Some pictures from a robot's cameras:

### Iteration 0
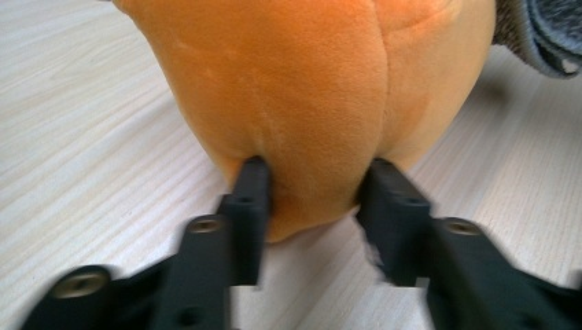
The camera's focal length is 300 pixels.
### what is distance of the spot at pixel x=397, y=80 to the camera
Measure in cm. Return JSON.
{"answer_cm": 8.9}


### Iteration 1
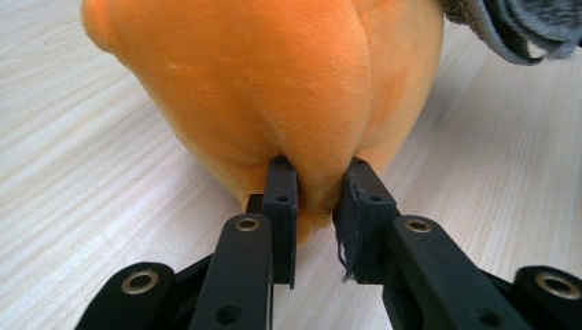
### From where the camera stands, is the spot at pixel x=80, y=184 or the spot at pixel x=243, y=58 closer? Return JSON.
{"answer": "spot at pixel x=243, y=58"}


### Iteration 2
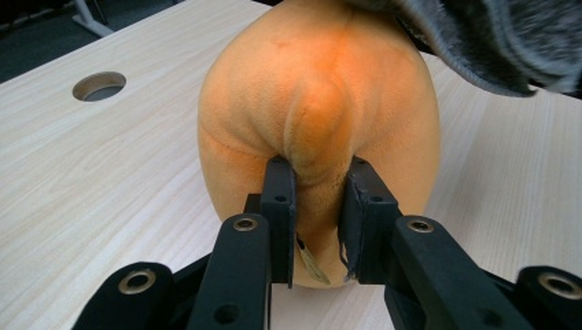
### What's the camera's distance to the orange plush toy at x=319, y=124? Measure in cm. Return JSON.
{"answer_cm": 8.4}

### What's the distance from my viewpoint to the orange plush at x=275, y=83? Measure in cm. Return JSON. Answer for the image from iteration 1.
{"answer_cm": 8.3}


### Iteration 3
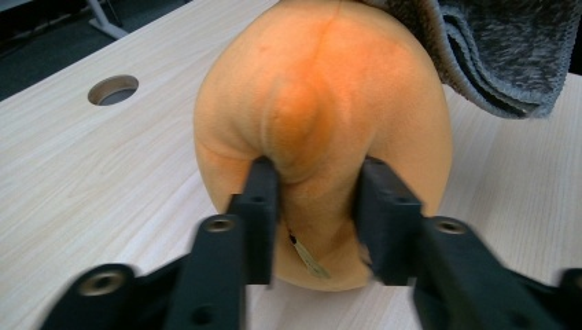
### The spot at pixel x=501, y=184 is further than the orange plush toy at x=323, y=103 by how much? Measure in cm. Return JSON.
{"answer_cm": 12.2}


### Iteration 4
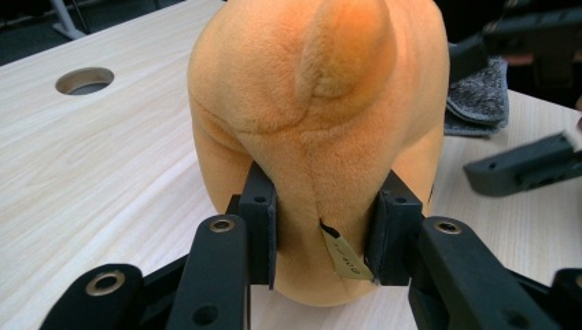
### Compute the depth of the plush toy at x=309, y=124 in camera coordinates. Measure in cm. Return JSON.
{"answer_cm": 7.7}

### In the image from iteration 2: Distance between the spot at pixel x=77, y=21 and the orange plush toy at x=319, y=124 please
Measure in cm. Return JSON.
{"answer_cm": 219.3}

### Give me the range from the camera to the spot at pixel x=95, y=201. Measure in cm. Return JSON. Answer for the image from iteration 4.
{"answer_cm": 19.0}

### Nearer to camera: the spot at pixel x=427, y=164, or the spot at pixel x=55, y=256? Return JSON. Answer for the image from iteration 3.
{"answer": "spot at pixel x=427, y=164"}

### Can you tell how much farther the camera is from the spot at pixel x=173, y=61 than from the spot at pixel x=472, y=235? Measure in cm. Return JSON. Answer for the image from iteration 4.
{"answer_cm": 24.8}

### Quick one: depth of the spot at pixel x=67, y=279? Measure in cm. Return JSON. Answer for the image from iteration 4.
{"answer_cm": 15.6}

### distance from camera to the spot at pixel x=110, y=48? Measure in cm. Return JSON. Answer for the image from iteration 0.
{"answer_cm": 21.1}

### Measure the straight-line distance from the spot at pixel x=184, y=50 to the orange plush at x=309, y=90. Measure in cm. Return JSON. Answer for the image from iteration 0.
{"answer_cm": 3.3}

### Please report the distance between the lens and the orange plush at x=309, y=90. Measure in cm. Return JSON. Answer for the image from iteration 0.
{"answer_cm": 7.3}

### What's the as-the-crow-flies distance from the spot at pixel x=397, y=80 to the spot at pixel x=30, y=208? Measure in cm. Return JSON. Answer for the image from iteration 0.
{"answer_cm": 16.4}

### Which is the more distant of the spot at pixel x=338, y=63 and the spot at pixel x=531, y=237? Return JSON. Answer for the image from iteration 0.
{"answer": "spot at pixel x=531, y=237"}

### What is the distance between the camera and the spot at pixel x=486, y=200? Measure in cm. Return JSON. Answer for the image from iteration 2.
{"answer_cm": 21.4}

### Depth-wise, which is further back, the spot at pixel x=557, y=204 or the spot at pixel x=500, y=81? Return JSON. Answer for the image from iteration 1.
{"answer": "spot at pixel x=500, y=81"}

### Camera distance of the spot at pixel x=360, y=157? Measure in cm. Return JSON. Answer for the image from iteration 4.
{"answer_cm": 8.0}

